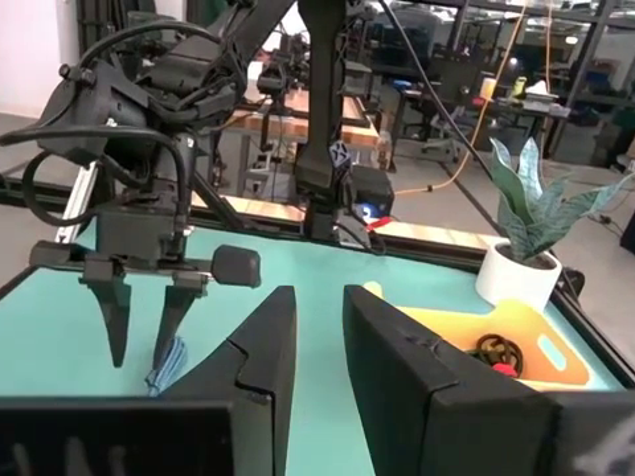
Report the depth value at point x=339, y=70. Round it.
57 cm.
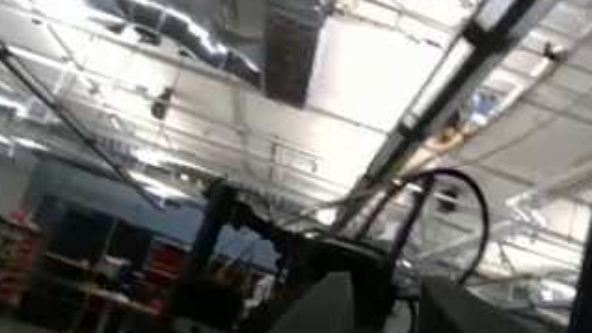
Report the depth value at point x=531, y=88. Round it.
298 cm.
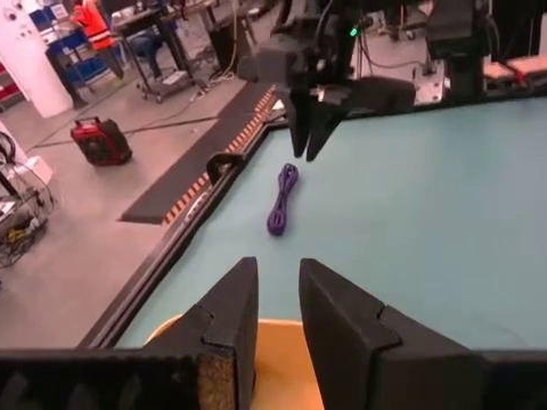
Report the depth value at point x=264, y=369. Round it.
35 cm.
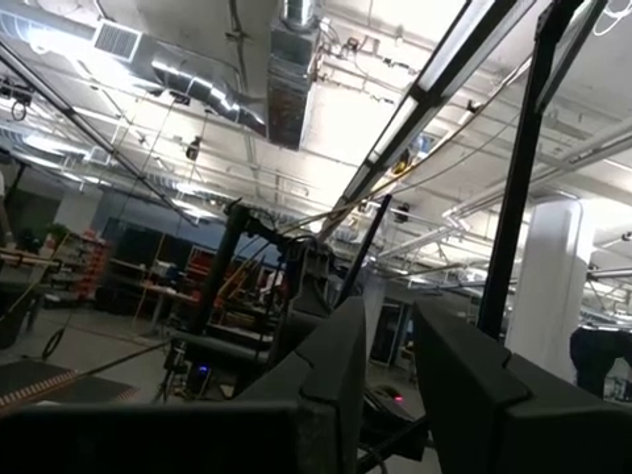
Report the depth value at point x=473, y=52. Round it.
161 cm.
